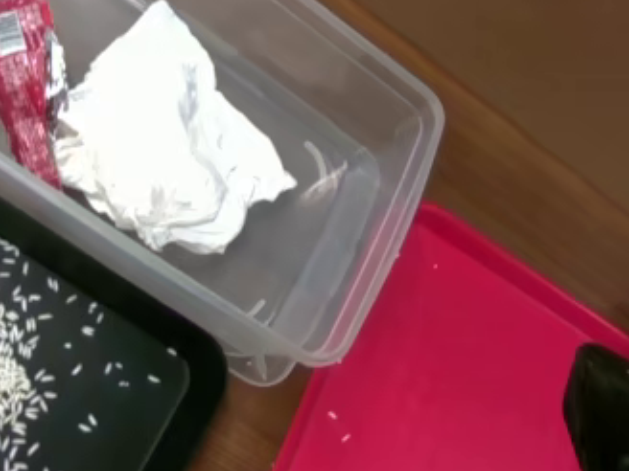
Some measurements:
[request] how much distance between gripper fingers and the red wrapper
Answer in millimetres. Return JSON.
[reply] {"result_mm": 341}
